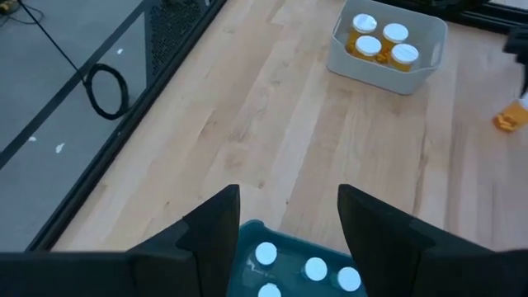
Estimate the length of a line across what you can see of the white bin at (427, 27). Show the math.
Actual span ≈ 19.9 cm
Opposite edges: (333, 33), (440, 61)
Span in pixels = sqrt((440 - 333)^2 + (61 - 33)^2) = 111 px
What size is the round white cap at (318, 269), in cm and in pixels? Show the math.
Actual span ≈ 2.7 cm
Opposite edges: (304, 269), (327, 269)
Span in pixels = 327 - 304 = 23 px
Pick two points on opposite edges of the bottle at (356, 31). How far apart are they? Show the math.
Actual span ≈ 6.4 cm
Opposite edges: (347, 41), (371, 16)
Span in pixels = sqrt((371 - 347)^2 + (41 - 16)^2) = 35 px
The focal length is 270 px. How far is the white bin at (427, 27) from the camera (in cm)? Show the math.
Distance from the camera = focal length * actual span / span in pixels = 270 * 19.9 / 111 = 48.4 cm
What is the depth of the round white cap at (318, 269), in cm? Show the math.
Distance from the camera = focal length * actual span / span in pixels = 270 * 2.7 / 23 = 31.7 cm
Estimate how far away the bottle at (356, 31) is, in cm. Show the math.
Distance from the camera = focal length * actual span / span in pixels = 270 * 6.4 / 35 = 49.4 cm
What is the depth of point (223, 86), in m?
0.522
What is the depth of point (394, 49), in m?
0.481
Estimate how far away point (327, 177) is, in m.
0.439
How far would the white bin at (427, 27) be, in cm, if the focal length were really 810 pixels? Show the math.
Distance from the camera = focal length * actual span / span in pixels = 810 * 19.9 / 111 = 145.2 cm
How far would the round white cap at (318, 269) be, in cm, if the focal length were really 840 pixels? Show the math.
Distance from the camera = focal length * actual span / span in pixels = 840 * 2.7 / 23 = 98.6 cm
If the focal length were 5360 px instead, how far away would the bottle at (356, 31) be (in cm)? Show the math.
Distance from the camera = focal length * actual span / span in pixels = 5360 * 6.4 / 35 = 980.1 cm
